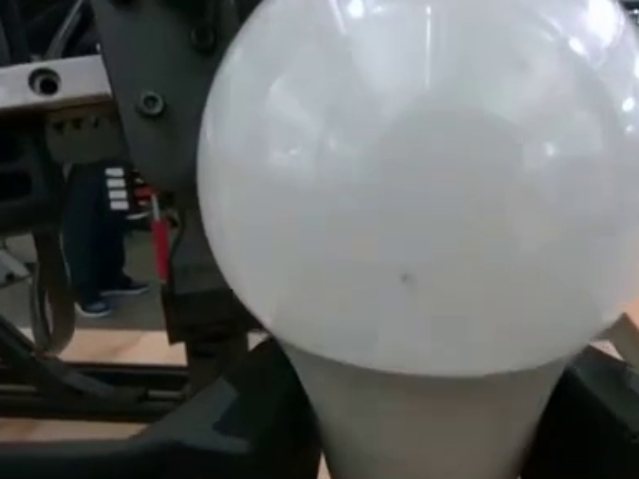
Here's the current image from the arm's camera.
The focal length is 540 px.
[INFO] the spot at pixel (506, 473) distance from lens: 77 millimeters.
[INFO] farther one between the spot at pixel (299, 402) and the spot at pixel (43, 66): The spot at pixel (43, 66).
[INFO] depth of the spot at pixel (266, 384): 72 millimeters.
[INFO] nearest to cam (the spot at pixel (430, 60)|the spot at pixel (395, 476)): The spot at pixel (430, 60).
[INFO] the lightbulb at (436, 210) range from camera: 53 millimeters.
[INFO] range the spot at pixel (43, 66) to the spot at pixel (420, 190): 107 millimeters.
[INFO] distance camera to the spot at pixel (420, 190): 53 millimeters.
